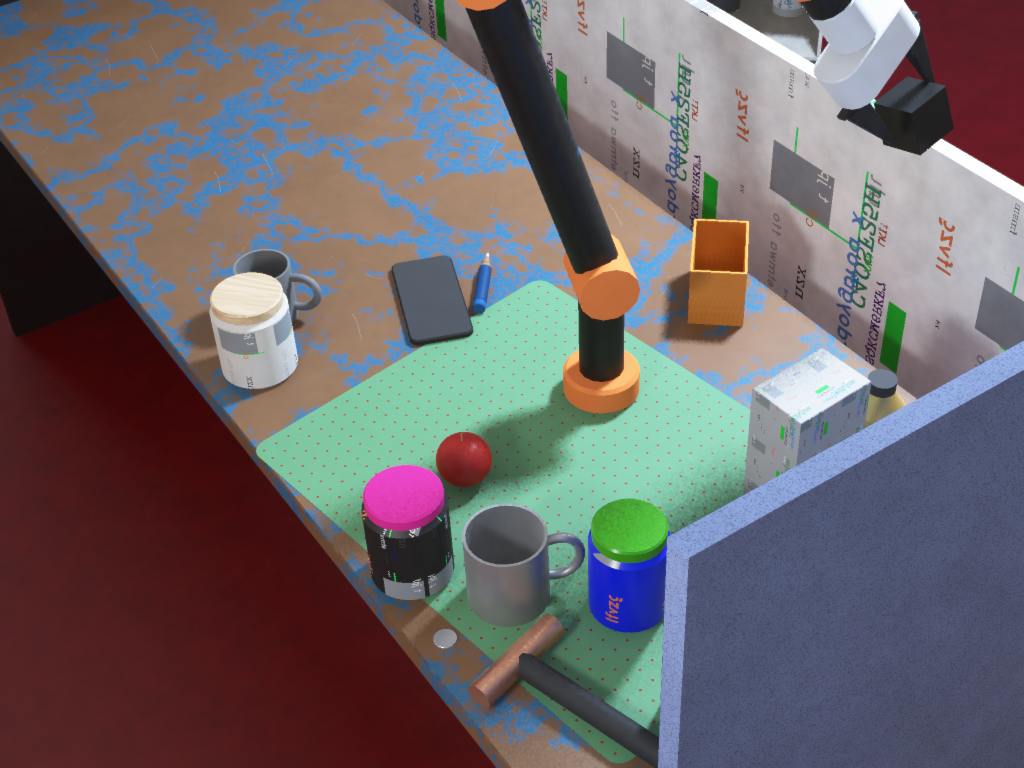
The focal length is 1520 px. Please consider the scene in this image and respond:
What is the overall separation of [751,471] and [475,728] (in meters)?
0.399

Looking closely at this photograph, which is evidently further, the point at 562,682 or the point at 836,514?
the point at 562,682

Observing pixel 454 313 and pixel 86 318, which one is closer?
pixel 454 313

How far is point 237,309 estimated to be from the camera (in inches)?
67.04

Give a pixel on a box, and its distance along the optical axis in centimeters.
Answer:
(802, 415), 147.3 centimeters

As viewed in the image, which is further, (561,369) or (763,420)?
(561,369)

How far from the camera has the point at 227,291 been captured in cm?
172.8

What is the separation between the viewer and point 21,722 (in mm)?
2213

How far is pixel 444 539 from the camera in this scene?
148.6 cm

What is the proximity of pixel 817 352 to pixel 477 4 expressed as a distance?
0.496 m

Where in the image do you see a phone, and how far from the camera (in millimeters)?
[431, 300], 1866 millimeters

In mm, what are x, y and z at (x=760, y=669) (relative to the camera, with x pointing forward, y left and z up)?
(1005, -165, -189)

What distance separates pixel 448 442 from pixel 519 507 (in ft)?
0.513

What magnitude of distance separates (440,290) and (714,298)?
0.339 meters

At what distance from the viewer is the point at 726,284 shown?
1780mm

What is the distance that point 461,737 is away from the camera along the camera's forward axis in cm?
216.3

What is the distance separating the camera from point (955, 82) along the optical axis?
3.432 meters

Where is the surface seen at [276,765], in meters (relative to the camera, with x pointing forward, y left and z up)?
(2.140, 0.332, -0.538)

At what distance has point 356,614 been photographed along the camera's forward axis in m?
2.340
